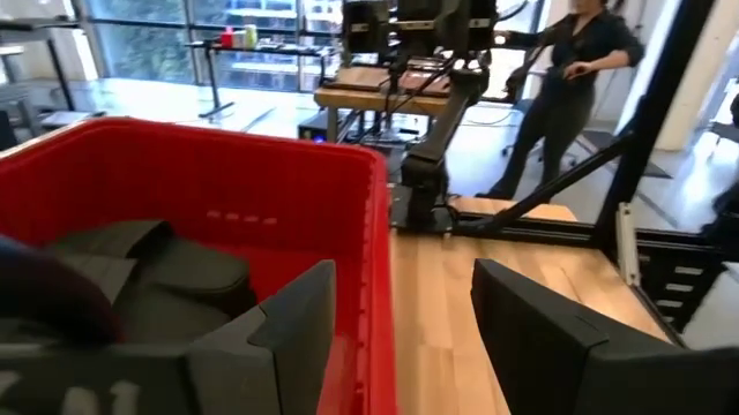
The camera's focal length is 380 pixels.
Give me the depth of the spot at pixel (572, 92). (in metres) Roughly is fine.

2.22 m

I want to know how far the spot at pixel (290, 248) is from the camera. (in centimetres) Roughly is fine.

65 cm

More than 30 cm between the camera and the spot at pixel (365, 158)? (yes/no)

Yes

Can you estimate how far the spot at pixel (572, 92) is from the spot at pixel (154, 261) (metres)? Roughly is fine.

2.42 m

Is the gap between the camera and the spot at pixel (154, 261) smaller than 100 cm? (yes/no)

Yes

